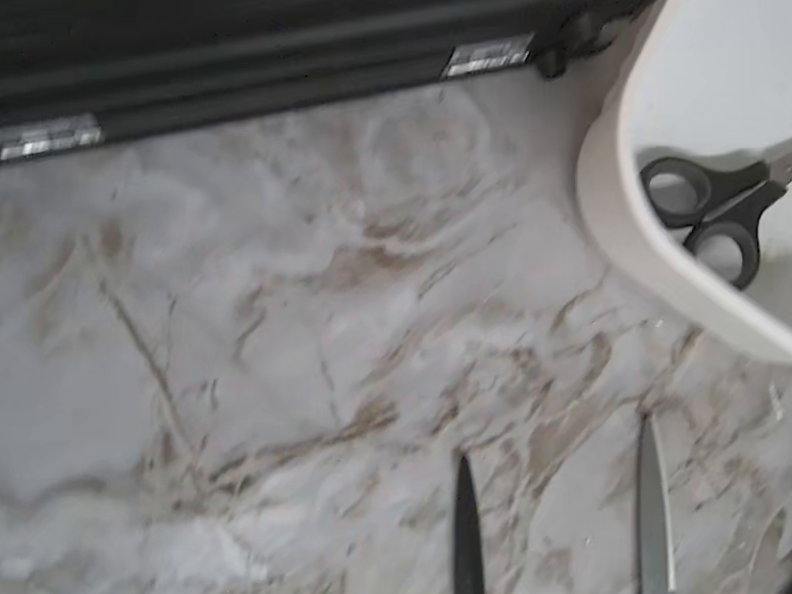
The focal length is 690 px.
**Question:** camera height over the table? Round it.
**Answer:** 28 centimetres

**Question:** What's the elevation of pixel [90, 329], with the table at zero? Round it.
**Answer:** 0 centimetres

